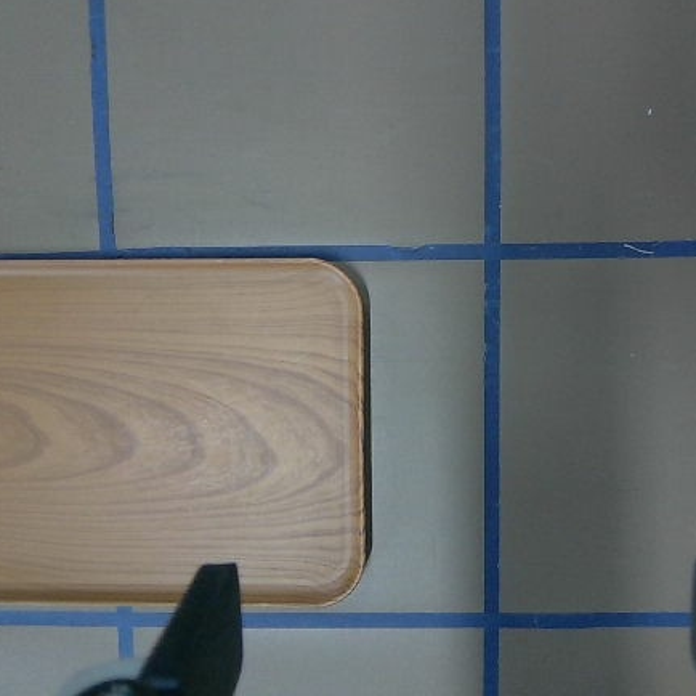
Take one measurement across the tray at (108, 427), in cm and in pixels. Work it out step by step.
Actual size ≈ 22.6 cm
Opposite edges: (126, 260), (126, 602)
Size in pixels = 602 − 260 = 342 px
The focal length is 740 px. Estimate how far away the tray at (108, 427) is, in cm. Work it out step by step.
Depth = focal length × actual size / size in pixels = 740 × 22.6 / 342 = 48.9 cm
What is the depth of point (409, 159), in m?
0.464
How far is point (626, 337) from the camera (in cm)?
47.0
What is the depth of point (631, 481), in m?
0.477
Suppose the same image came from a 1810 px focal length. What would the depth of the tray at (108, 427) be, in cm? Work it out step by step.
Depth = focal length × actual size / size in pixels = 1810 × 22.6 / 342 = 119.6 cm
